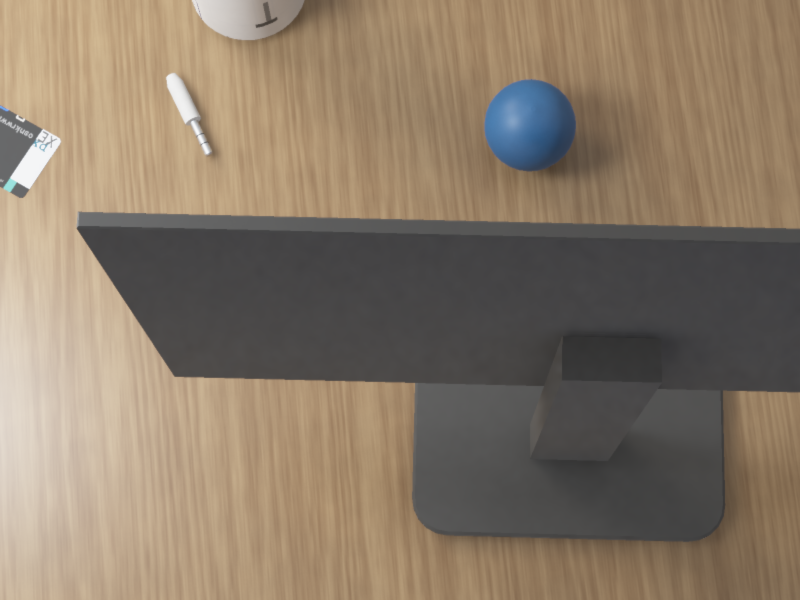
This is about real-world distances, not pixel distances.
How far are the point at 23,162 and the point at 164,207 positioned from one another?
4.42 inches

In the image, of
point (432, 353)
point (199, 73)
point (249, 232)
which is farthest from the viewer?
point (199, 73)

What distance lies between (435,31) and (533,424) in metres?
0.32

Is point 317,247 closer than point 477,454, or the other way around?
point 317,247

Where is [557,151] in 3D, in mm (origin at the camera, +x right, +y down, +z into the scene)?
(113, -107, 1213)

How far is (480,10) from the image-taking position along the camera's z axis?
1.29 meters

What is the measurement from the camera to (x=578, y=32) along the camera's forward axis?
128.6cm

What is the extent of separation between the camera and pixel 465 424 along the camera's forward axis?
1200mm

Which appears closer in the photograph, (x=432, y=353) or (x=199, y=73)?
(x=432, y=353)

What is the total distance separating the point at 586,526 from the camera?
1.18m

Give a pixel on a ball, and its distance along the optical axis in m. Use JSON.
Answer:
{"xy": [530, 125], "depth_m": 1.199}

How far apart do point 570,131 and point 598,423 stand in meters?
0.26

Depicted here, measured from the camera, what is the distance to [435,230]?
0.77m

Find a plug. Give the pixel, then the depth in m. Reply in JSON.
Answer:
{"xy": [187, 110], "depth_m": 1.259}

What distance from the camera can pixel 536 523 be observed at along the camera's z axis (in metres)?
1.18

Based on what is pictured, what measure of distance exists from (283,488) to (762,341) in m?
0.40

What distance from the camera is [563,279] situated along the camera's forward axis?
83.0 centimetres

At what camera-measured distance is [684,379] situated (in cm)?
104.7

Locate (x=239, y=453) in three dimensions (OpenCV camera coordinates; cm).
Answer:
(-11.5, 11.0, 120.6)
